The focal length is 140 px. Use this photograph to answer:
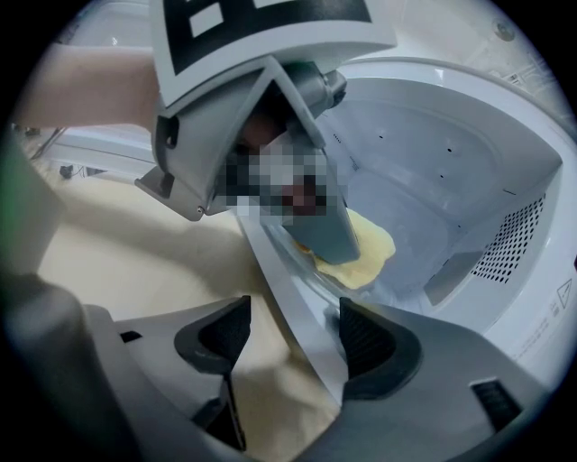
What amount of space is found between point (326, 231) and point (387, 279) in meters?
0.26

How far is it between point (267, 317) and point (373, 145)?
32.3cm

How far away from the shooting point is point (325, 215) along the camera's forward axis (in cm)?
8.3

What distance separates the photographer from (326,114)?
189 millimetres

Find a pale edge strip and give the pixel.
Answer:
(303,335)

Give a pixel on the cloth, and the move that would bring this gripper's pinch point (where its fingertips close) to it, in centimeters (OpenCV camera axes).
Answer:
(365, 252), offset (7.9, -3.2, 1.4)

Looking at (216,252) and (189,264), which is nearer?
(189,264)

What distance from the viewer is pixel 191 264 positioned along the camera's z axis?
4.79 inches

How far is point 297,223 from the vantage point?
9.0 centimetres

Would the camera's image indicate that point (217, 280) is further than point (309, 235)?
Yes

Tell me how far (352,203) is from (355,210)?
0.02m

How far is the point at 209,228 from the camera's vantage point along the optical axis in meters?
0.17

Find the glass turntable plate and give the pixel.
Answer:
(305, 270)

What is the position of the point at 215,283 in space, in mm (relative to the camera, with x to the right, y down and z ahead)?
(-75, 54, 123)

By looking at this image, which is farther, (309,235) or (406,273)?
(406,273)

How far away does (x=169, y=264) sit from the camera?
0.11 metres

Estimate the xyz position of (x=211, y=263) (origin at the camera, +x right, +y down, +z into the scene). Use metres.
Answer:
(-0.088, 0.036, 0.137)

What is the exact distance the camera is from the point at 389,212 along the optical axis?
271 millimetres

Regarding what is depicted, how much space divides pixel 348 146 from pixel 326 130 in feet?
0.23

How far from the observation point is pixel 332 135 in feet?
0.77
